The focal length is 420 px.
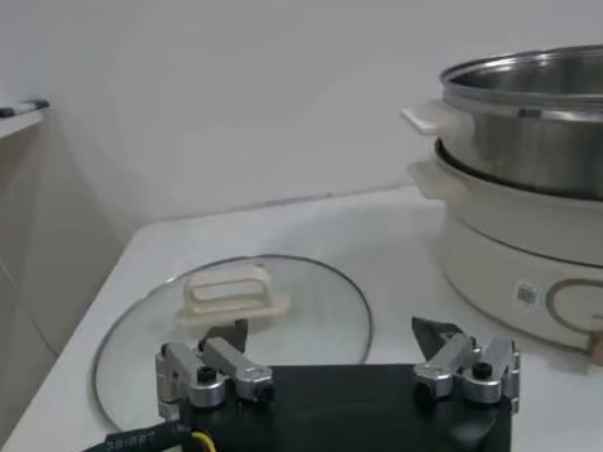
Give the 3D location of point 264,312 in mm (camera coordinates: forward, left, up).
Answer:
(419, 37, -87)

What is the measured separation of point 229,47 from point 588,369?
0.59 metres

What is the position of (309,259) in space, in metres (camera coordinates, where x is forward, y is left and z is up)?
(0.545, -0.010, -0.044)

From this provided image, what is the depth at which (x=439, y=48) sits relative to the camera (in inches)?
24.94

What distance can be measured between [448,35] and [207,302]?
52.7cm

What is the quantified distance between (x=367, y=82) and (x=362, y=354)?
17.18 inches

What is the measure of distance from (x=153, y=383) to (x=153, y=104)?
43.1 centimetres

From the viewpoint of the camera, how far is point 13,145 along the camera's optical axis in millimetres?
654

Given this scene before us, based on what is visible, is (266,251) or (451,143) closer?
(451,143)

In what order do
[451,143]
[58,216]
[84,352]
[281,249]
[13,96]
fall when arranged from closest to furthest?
1. [451,143]
2. [84,352]
3. [281,249]
4. [13,96]
5. [58,216]

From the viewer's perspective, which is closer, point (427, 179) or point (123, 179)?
point (427, 179)

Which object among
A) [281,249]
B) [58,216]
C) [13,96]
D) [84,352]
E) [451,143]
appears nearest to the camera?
[451,143]

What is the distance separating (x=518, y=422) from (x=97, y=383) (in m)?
0.37

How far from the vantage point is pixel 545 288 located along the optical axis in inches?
13.24

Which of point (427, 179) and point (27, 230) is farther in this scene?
point (27, 230)

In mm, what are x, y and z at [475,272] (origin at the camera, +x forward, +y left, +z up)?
(394, -168, -44)

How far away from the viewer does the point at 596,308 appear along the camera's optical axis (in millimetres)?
319

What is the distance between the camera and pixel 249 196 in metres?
0.72

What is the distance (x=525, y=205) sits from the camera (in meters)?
0.32

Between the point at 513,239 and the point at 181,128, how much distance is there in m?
0.52

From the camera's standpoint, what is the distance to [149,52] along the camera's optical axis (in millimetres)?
612

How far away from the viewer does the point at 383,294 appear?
0.47 m

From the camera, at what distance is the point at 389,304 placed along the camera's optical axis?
44.8 cm
